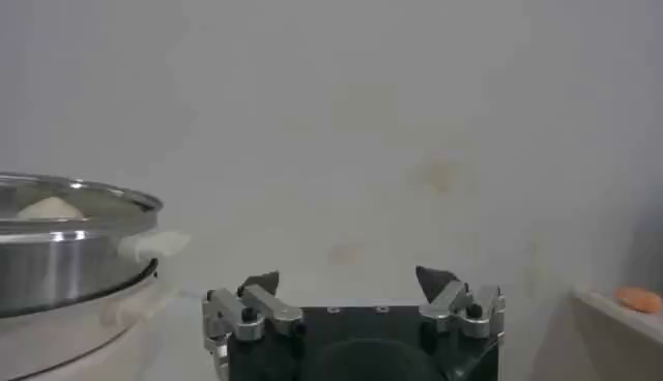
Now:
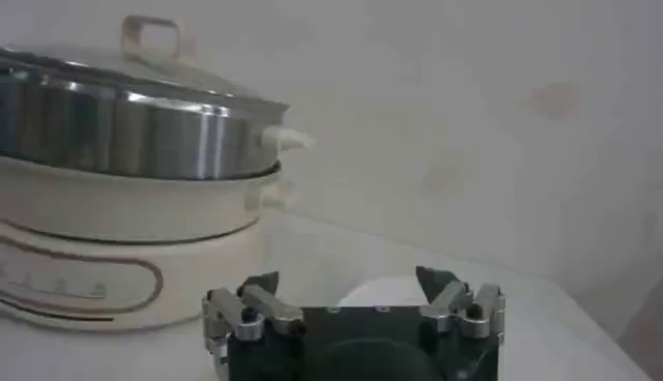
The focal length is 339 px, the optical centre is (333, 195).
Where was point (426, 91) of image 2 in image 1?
[330, 173]
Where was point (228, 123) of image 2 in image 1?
[85, 245]
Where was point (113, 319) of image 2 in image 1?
out of view
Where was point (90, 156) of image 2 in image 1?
out of view
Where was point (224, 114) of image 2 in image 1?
[80, 237]
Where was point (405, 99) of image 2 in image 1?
[311, 181]
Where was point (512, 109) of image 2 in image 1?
[408, 187]
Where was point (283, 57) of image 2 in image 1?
[193, 142]
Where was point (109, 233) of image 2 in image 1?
out of view
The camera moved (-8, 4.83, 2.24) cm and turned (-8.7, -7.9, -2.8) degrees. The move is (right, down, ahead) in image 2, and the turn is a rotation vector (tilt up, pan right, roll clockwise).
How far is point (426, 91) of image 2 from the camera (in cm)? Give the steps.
In image 1: (330, 173)
Lens distortion: small
Corrected for the turn = (330, 173) rotated by (8.7, 7.9, 2.8) degrees = (380, 121)
Disparity in x = 380 - 426 = -46 px
Pixels from centre = 380 - 333 = 47 px
Depth = (focal length * move right - pixels from centre * move ahead) / disparity = (339 * (-8) - 47 * 2.24) / (-46) = (-2712 - 105.28) / (-46) = -2817.28 / (-46) = 61.2 cm
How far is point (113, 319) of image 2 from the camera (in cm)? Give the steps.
In image 1: out of view, so can't triangulate
Depth ≈ 28.8 cm
